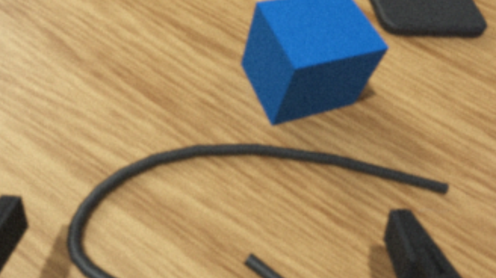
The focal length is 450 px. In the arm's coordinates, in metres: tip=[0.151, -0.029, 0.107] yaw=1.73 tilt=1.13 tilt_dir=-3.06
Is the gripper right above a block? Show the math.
Block: pixel (310, 53)
Going straight down, the gripper lands at: (194, 259)
Offset right in the picture ~ 0.038 m
Offset up in the picture ~ 0.072 m
Picture right, in the arm's axes = (cos(yaw), sin(yaw)) = (cos(1.73), sin(1.73)) = (-0.159, 0.987)
Picture up, in the arm's axes = (-sin(yaw), cos(yaw)) = (-0.987, -0.159)
Move = offset right * picture right + offset up * picture up = 0.038 * (-0.159, 0.987) + 0.072 * (-0.987, -0.159) = (-0.077, 0.026) m
Goal = tip + move = (0.151, -0.029) + (-0.077, 0.026) = (0.074, -0.003) m
Length of the move = sqrt((-0.077)**2 + 0.026**2) = 0.081 m
Lined up (within 0.02 m)? 0.081 >= 0.02, so no
